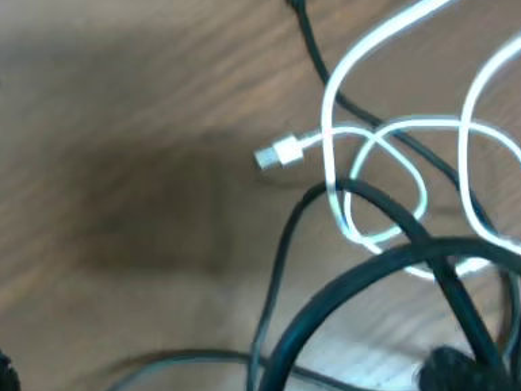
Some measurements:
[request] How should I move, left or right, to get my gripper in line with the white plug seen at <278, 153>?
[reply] Right, that's it.
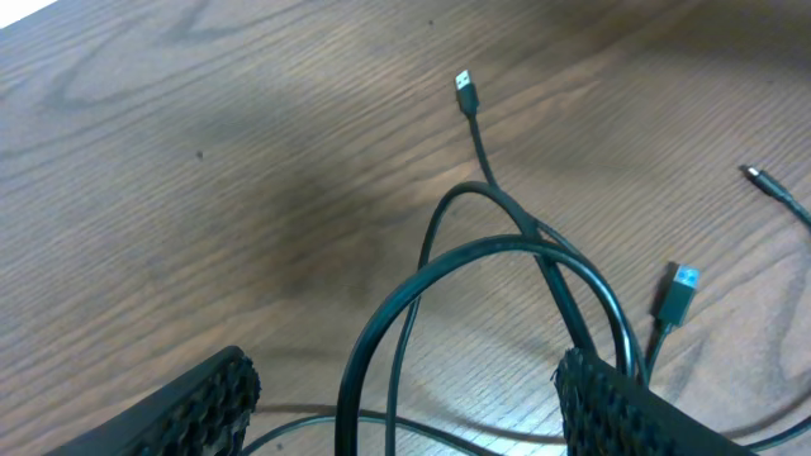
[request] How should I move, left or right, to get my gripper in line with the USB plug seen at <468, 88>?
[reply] Right, that's it.
